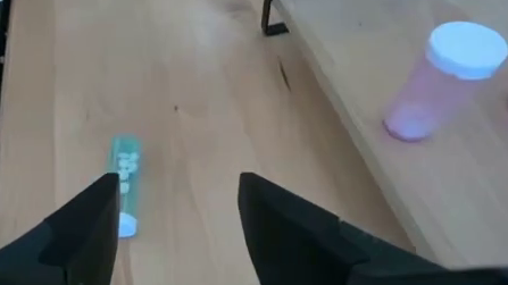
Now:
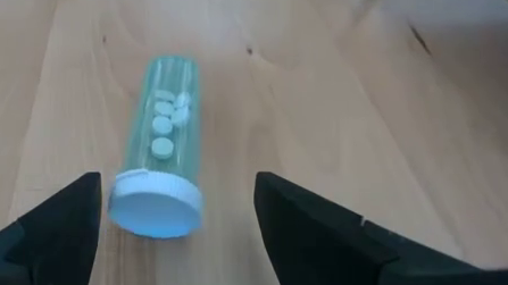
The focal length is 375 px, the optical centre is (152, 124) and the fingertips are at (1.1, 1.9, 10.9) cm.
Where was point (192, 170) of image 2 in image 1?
[136, 206]
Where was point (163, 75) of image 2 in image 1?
[121, 143]
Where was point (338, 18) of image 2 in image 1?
[233, 68]
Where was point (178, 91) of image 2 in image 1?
[131, 151]
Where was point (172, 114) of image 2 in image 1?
[128, 166]
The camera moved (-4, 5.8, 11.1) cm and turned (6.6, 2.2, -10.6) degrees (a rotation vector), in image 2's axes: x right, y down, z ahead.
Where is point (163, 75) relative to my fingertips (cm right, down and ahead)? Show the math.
Match in image 1: (121, 143)
Lens distortion: small
Without the rotation = (121, 143) rotated by (-6.6, -2.2, 10.6) degrees = (99, 179)
Disparity in y = 179 − 75 = 104 px
Pixels from centre = 179 − 124 = 55 px
Depth = (focal length × move down − pixels from centre × move ahead) / disparity = (375 × 5.8 − 55 × 11.1) / 104 = (2175 − 610.5) / 104 = 1564.5 / 104 = 15.0 cm
Right of the camera = (x − centre x) × depth / focal length = (163 − 152) × 15.0 / 375 = 0.4 cm
Down from the camera = (y − centre y) × depth / focal length = (75 − 124) × 15.0 / 375 = -2.0 cm
From the fingertips = (right, down, depth) − fingertips = (0.4, -2.0, 15.0) − (1.1, 1.9, 10.9) = (-0.7, -3.9, 4.1) cm
Is that point where the fingertips would close? no
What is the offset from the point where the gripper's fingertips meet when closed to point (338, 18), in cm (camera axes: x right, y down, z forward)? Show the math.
Match in image 1: (233, 68)
Lens distortion: small
Without the rotation = (233, 68) rotated by (-6.6, -2.2, 10.6) degrees = (222, 126)
Disparity in x = 222 − 338 = -116 px
Pixels from centre = 222 − 152 = 70 px
Depth = (focal length × move right − pixels from centre × move ahead) / disparity = (375 × (-4) − 70 × 11.1) / (-116) = (-1500 − 777) / (-116) = -2277 / (-116) = 19.6 cm
Right of the camera = (x − centre x) × depth / focal length = (338 − 152) × 19.6 / 375 = 9.7 cm
Down from the camera = (y − centre y) × depth / focal length = (18 − 124) × 19.6 / 375 = -5.5 cm
From the fingertips = (right, down, depth) − fingertips = (9.7, -5.5, 19.6) − (1.1, 1.9, 10.9) = (8.6, -7.4, 8.7) cm
Is that point where the fingertips would close? no
